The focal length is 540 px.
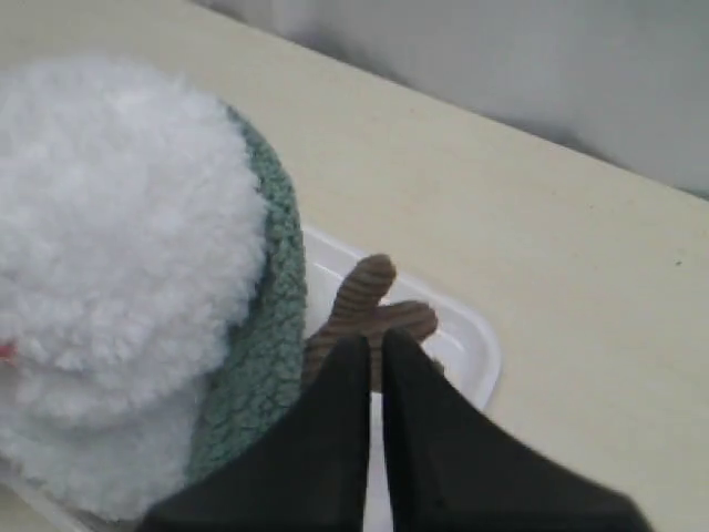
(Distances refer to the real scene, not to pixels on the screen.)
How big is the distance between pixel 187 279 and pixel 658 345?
0.283 metres

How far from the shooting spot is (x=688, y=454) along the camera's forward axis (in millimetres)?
282

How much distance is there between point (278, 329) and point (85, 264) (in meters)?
0.056

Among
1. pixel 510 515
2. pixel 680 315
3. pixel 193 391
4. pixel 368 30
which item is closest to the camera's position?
pixel 510 515

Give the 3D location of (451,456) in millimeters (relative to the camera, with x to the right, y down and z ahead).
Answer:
(12, 26, 68)

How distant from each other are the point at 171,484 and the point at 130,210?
10.3 centimetres

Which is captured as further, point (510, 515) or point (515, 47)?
point (515, 47)

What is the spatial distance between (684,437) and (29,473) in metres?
0.302

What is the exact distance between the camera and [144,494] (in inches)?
7.39

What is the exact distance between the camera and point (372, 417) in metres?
0.288

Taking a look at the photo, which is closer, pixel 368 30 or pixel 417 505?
pixel 417 505

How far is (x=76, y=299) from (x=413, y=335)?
100mm

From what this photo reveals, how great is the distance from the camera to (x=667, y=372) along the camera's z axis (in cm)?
30.8

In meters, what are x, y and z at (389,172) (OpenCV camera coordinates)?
(0.025, -0.050, 0.379)

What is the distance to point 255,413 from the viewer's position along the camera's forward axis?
0.172 m

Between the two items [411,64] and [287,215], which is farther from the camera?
[411,64]

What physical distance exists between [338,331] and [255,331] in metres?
0.027

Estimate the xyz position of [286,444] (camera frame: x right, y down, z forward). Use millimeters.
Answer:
(-9, 26, 72)

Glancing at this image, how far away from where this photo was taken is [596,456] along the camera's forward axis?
28.0cm

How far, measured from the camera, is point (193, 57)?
0.446 meters

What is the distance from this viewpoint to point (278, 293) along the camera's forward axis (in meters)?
0.156

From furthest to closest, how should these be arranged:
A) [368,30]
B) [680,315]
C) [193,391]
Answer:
[368,30], [680,315], [193,391]

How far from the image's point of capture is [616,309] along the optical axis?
0.330m
